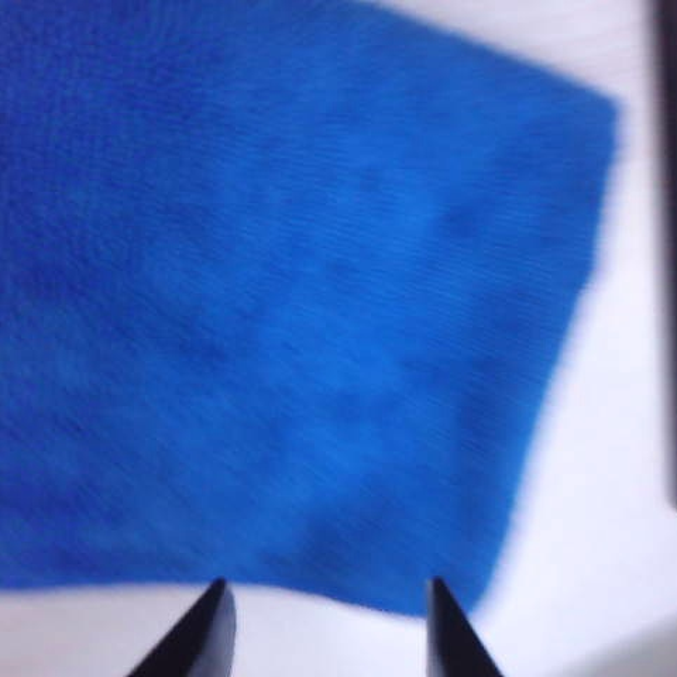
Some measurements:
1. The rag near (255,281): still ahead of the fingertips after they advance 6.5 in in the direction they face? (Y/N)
N
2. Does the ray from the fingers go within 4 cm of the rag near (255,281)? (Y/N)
Y
